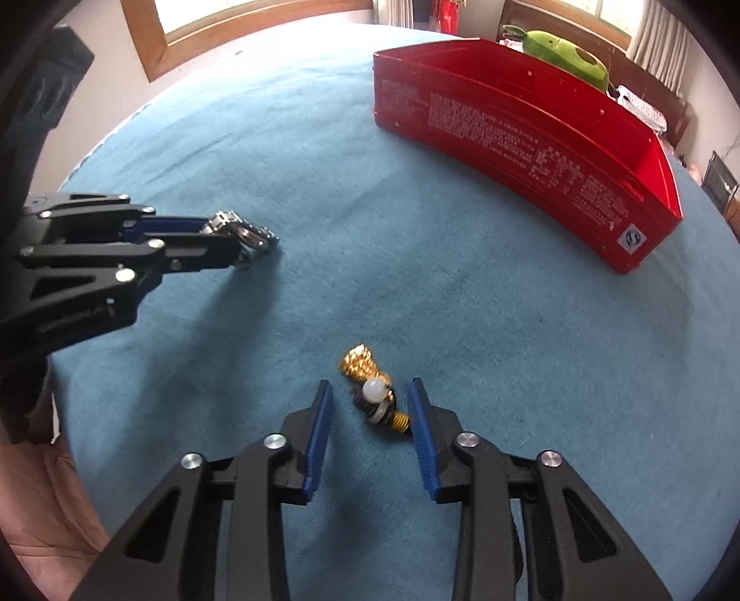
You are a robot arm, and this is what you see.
> Say whether pixel (143, 203) sits closer to the lens than the gold brooch near (370, 383) does. (Y/N)
N
> Tell me how far into the scene pixel (344, 413) sits, measured from the camera.
12.3 cm
> Pixel (435, 217) is how far from the camera?
16.3 cm
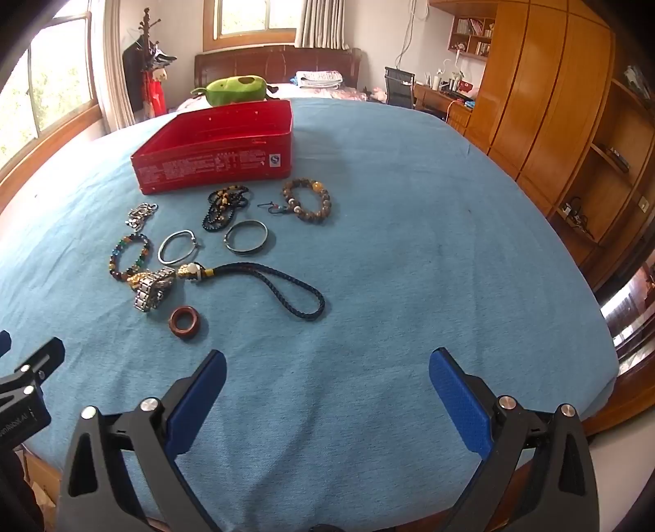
> Say whether pixel (434, 107) sits closer to the lens than pixel (351, 490) does. (Y/N)
N
> Tell me how far into the scene pixel (299, 125) sits, measured from the camera.
48.6 cm
> Pixel (380, 450) is how far from the camera?
14.8 cm
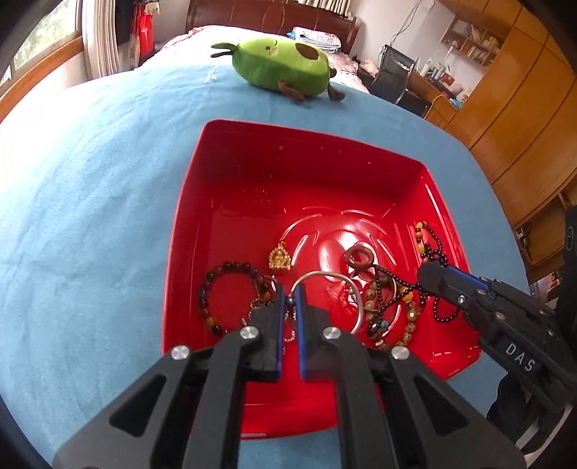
> Say whether the green avocado plush near (281, 69) sits closer to the lens than the gold pendant near (279, 258) does. (Y/N)
N
> Tell me how far into the scene pixel (459, 321) sits, measured from the camera.
16.3 cm
> Pixel (370, 183) is how far from the camera?
25.5 cm
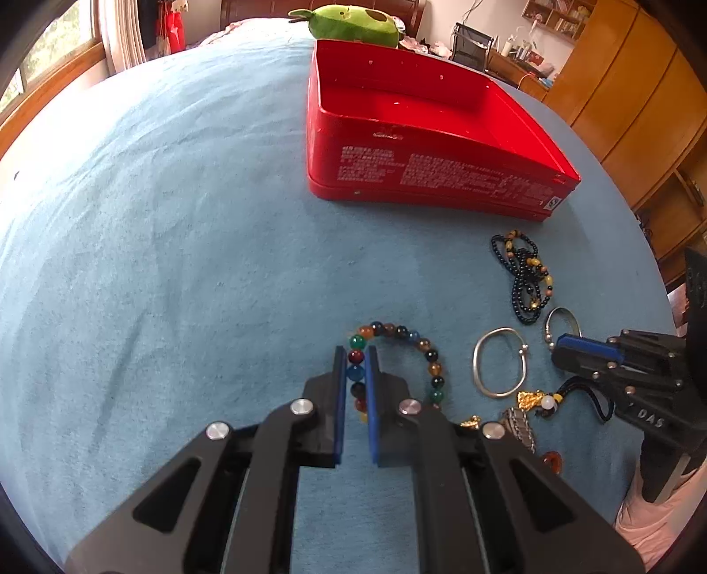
> Say whether the blue bedcover near (177, 265) sits closer to the lens than the red tin near (424, 177) does. (Y/N)
Y
> Tell me how far into the scene pixel (176, 446) sits, measured from the camera.
10.3 cm
> Pixel (376, 516) is how far from the camera?
10.7 cm
